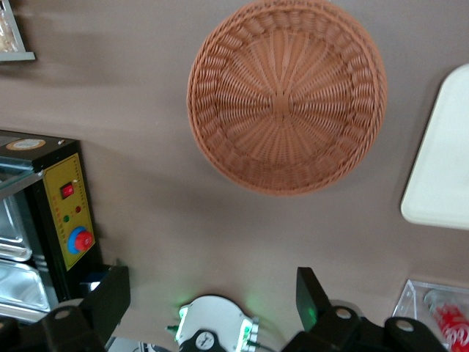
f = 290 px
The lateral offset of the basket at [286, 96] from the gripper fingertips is 9.5 cm right.
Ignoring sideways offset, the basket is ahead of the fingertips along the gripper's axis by 32.0 cm.
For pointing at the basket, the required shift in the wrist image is up.
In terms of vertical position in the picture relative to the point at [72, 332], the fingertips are further up.
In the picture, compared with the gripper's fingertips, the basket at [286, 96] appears higher.
